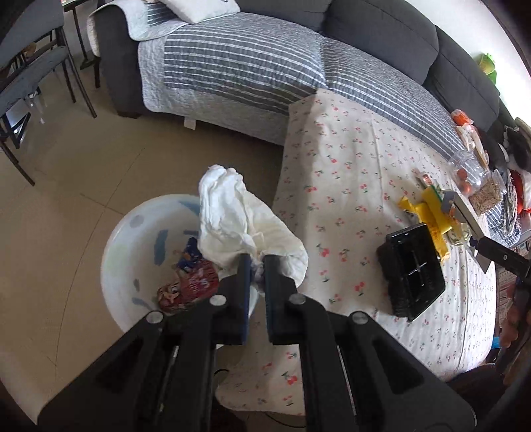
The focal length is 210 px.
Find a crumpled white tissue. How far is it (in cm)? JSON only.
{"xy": [239, 223], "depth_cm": 12.0}
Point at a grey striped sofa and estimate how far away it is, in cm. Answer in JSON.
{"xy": [239, 63], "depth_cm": 41.5}
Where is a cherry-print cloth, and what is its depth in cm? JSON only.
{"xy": [348, 185], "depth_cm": 27.9}
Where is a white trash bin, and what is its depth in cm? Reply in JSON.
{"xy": [132, 252], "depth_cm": 23.6}
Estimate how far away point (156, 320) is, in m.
0.062
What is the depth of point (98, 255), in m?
0.443
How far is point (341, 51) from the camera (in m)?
0.513
